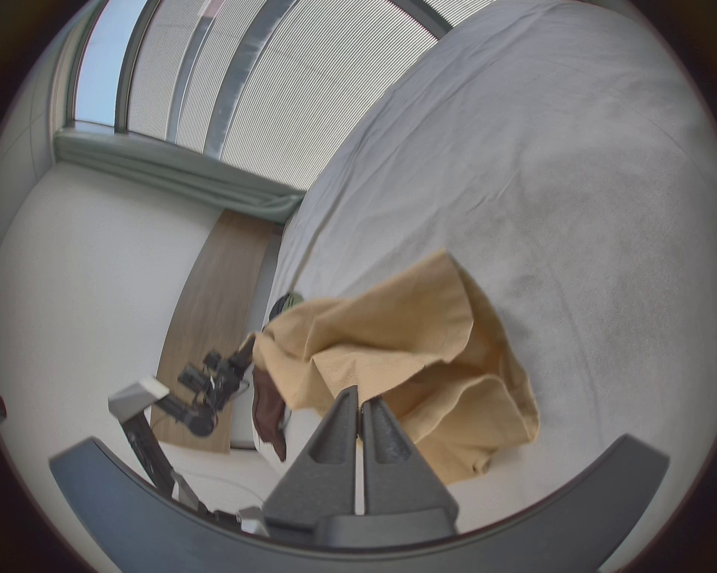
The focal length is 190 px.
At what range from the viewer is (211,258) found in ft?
3.229

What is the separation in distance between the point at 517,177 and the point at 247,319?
117.9cm

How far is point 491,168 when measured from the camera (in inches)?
7.28

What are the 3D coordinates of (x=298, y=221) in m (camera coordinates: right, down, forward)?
(-0.338, -0.366, 1.044)

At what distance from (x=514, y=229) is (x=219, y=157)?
1.492 metres

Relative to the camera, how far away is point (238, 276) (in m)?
1.046

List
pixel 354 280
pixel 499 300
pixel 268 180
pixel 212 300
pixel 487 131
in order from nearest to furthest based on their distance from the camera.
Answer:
pixel 499 300 → pixel 487 131 → pixel 354 280 → pixel 212 300 → pixel 268 180

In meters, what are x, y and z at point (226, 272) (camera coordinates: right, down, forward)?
(-0.778, -0.078, 1.008)

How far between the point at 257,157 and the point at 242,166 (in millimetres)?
124

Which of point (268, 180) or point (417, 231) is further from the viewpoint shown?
point (268, 180)

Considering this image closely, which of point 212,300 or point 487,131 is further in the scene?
point 212,300

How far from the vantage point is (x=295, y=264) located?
0.769m

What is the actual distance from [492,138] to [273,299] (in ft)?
3.211

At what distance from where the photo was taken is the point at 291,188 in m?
1.161

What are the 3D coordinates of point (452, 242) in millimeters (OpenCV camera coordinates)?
(112, -52, 213)

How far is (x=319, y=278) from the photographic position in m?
0.521

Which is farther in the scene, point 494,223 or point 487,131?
point 487,131

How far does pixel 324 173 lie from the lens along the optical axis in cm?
96.9

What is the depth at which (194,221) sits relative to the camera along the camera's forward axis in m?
1.038

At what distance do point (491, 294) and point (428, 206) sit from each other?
16.1 cm

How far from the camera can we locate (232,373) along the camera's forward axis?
1.124 feet

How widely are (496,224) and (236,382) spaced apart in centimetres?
51.6

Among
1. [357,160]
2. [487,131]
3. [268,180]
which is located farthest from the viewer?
[268,180]
